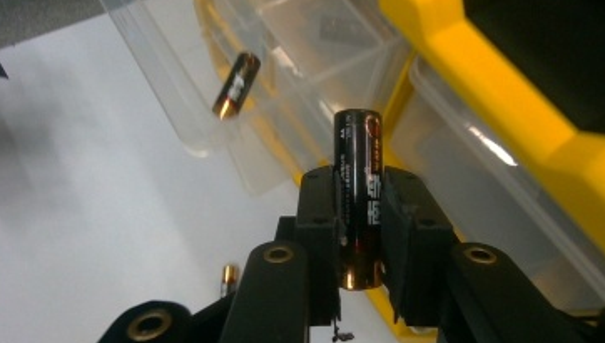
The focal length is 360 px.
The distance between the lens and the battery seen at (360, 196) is 10.0 centimeters.
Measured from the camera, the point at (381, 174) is 10.5 centimeters away.
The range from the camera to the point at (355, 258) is 9.7 centimeters.
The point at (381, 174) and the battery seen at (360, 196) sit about 1.0 centimeters from each other.
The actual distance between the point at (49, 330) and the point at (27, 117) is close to 24.6 centimeters.
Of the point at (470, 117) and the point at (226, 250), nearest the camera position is the point at (470, 117).
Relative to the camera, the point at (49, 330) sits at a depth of 35.7 centimeters.
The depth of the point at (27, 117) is 44.5 centimeters.
